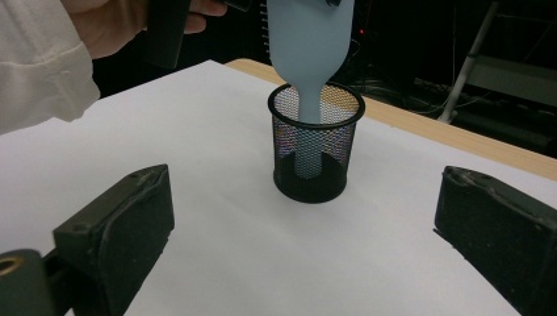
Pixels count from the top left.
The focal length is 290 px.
Operator: From where the camera sits, does point (x=111, y=165) lie nearer than the brush handle at pixel (x=310, y=107)?
[A] No [B] Yes
Robot: A
Operator: Range to point (x=354, y=165)?
[A] 0.34 metres [B] 0.23 metres
Robot: A
Operator: Looking at this photo, is point (x=113, y=170) farther from the camera than point (x=430, y=210)?
[A] No [B] Yes
Robot: B
Operator: Point (x=213, y=78) vs point (x=378, y=220): is the first one farther from the camera?
[A] Yes [B] No
Robot: A
Operator: What's the distance to point (x=439, y=170) from the camera position?
[A] 0.64 metres [B] 0.34 metres [C] 1.22 metres
Robot: B
Operator: Distance from point (x=213, y=78) to the brush handle at pixel (x=310, y=107)?
[A] 0.21 metres [B] 0.33 metres [C] 0.49 metres
Robot: B
